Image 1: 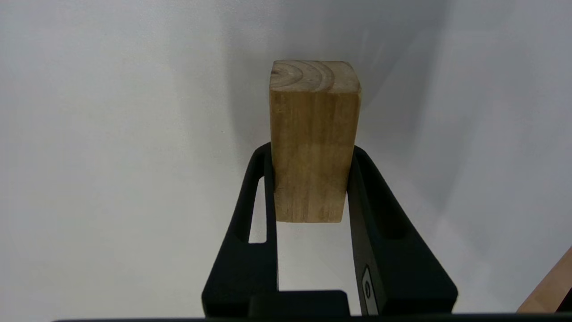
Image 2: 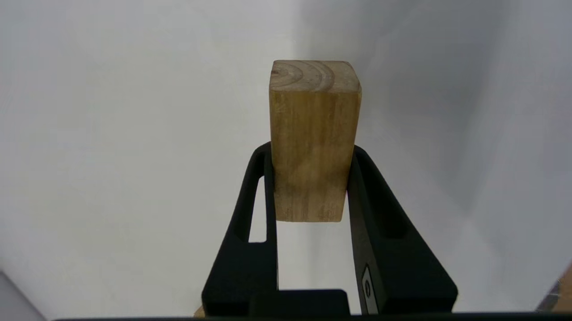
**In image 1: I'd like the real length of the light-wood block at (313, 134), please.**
Approximately 0.063 metres

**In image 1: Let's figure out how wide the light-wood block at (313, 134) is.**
Approximately 0.028 metres

